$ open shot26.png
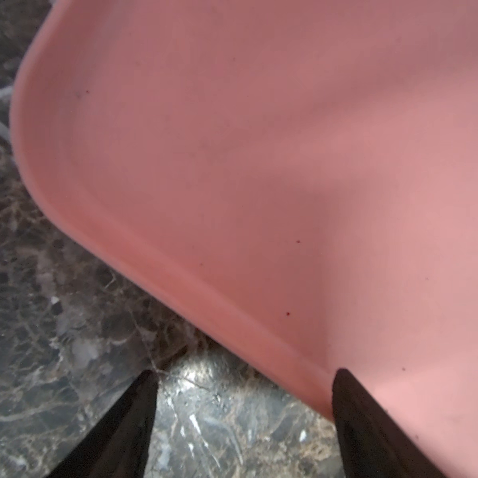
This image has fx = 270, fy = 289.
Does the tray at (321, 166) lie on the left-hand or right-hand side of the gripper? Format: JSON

{"value": "right"}

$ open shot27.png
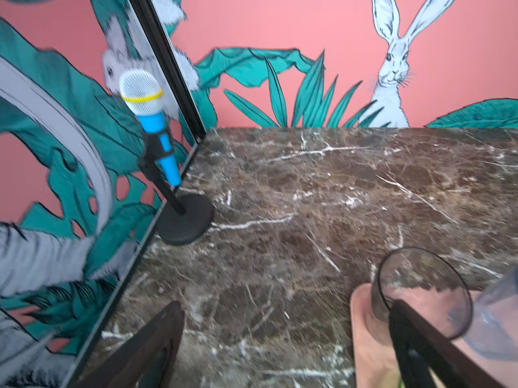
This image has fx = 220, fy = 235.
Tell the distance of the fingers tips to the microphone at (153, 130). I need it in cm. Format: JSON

{"value_cm": 33.5}

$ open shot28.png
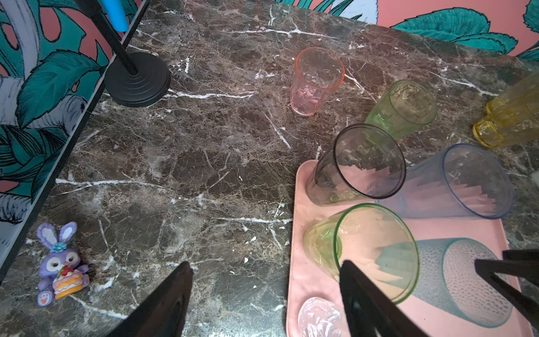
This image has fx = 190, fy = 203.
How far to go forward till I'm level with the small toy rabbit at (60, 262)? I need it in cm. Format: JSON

{"value_cm": 10.6}

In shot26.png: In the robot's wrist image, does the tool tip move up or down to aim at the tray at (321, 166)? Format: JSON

{"value": "up"}

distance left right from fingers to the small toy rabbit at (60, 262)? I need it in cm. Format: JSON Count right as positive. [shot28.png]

{"right_cm": -26.1}

